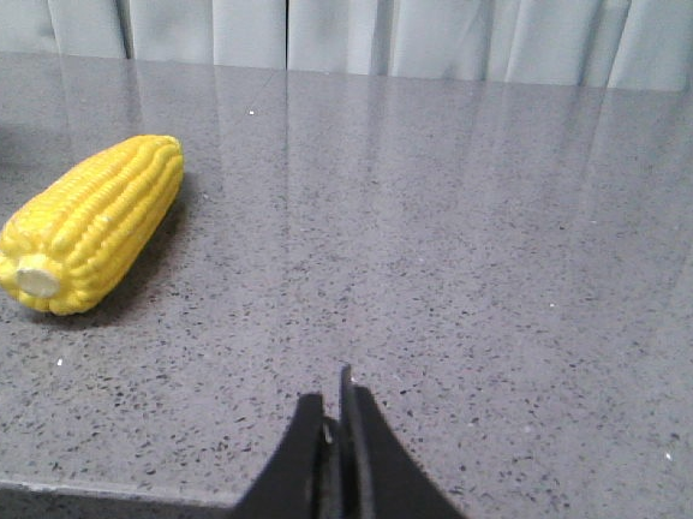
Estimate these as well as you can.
remaining stroke from the gripper tips to the corn (millimeters):
131
end effector lateral offset to the corn (millimeters; use signs: + is right):
-107
